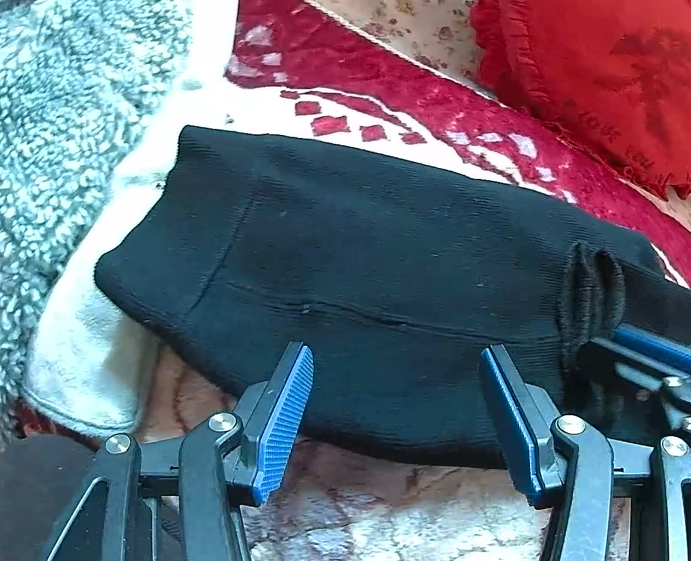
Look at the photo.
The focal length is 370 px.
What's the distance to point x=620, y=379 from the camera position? Estimated at 4.6 inches.
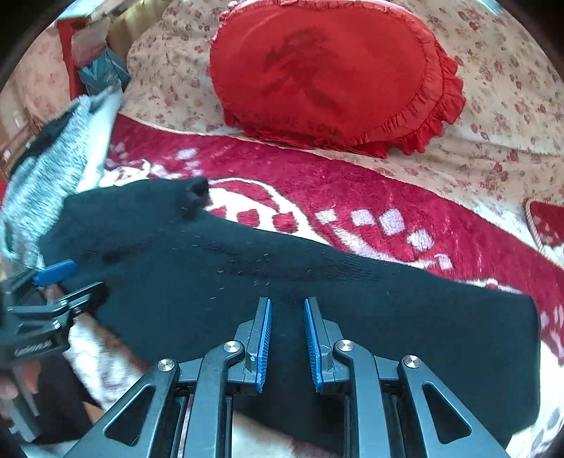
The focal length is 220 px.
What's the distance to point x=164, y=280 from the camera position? Estimated at 5.4 inches.
